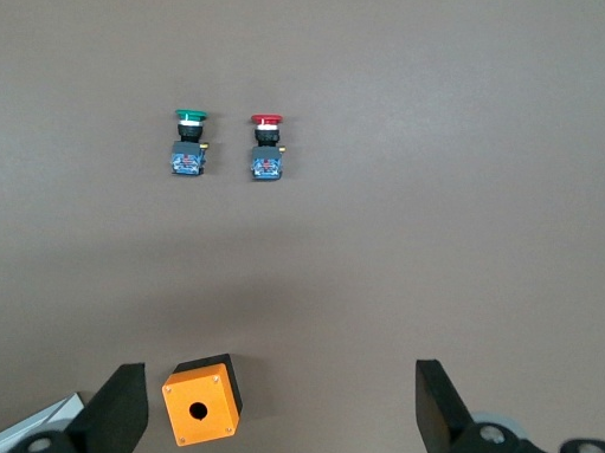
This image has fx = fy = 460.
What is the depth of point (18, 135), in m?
0.579
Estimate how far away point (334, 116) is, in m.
0.574
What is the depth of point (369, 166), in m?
0.579
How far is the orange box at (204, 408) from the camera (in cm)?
55.1
